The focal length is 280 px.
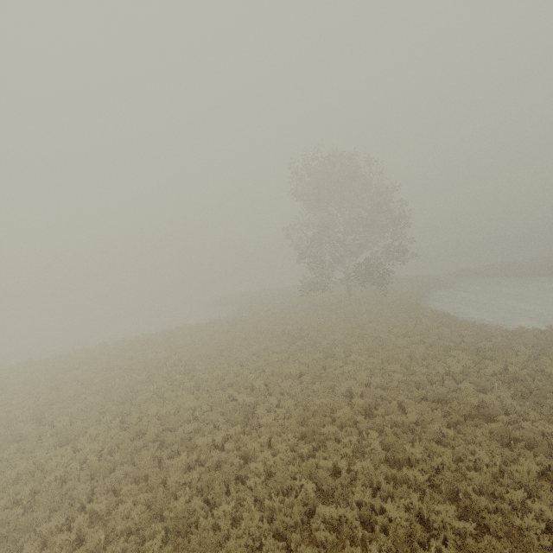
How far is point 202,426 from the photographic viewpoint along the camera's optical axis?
11797 millimetres

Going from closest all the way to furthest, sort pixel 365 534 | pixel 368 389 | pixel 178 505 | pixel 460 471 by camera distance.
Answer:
1. pixel 365 534
2. pixel 178 505
3. pixel 460 471
4. pixel 368 389

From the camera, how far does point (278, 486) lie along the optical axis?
8.07m

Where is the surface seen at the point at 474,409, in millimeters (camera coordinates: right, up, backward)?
(7581, -5103, -10570)

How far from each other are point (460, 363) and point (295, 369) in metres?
8.66

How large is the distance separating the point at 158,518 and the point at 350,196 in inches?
1268

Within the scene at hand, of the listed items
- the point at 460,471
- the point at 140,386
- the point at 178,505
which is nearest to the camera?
the point at 178,505

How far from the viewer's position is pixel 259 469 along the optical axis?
8.82 meters

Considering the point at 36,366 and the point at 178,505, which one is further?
the point at 36,366

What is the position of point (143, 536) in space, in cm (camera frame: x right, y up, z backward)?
(-358, -701, -746)

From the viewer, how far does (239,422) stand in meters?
11.5

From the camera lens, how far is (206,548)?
6.80 metres

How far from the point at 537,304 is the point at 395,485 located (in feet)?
89.0

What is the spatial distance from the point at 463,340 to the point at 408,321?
567 centimetres

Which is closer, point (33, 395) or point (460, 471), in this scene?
point (460, 471)

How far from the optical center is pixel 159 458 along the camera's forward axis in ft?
33.8

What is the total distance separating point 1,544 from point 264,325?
1928 cm

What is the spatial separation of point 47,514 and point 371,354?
15779 millimetres

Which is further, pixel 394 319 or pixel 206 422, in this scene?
pixel 394 319

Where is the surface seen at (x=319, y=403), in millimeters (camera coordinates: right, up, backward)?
(1870, -5533, -12086)

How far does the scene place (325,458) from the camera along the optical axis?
366 inches

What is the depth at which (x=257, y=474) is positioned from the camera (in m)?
8.85
